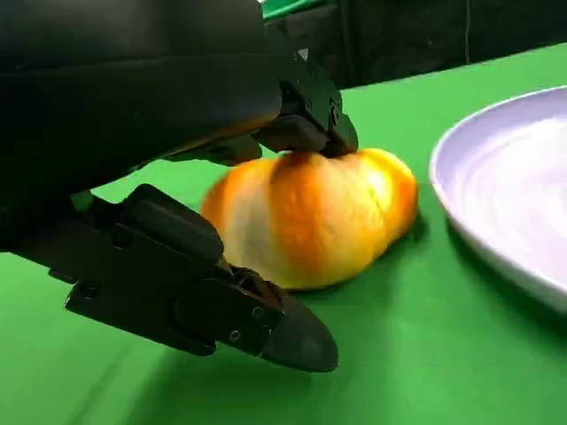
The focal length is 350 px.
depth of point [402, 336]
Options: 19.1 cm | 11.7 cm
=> 11.7 cm
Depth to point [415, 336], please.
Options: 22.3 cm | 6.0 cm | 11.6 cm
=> 11.6 cm
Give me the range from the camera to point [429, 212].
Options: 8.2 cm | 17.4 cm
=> 17.4 cm
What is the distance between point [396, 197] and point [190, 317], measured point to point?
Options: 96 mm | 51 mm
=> 96 mm
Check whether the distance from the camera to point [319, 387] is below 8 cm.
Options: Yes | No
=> No
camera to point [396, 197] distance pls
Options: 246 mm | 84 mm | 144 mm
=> 144 mm
